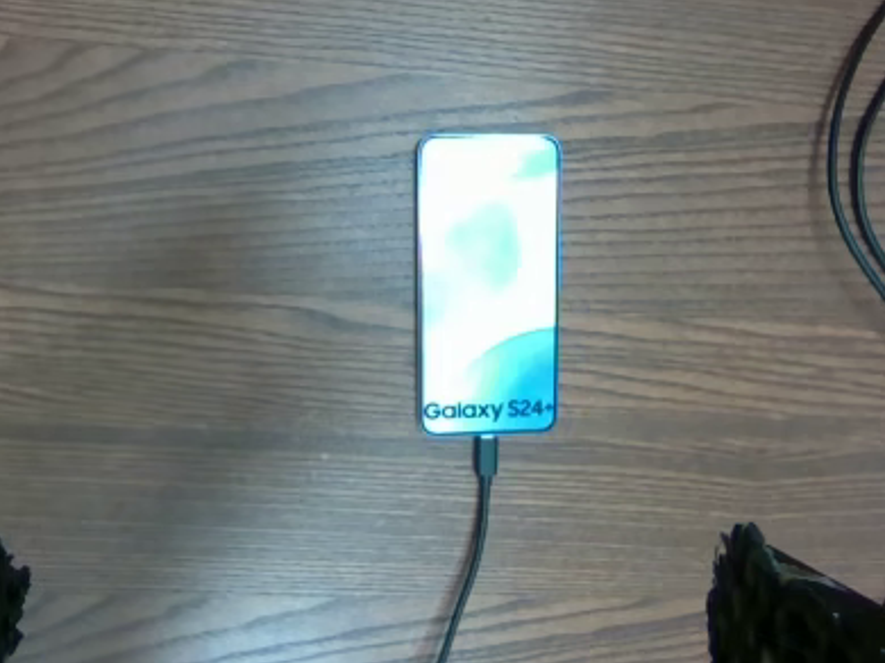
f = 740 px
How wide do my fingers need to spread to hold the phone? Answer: Maybe 74 millimeters.
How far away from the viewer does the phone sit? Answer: 384 millimeters, roughly.
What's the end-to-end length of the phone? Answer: I'd say 157 millimeters.
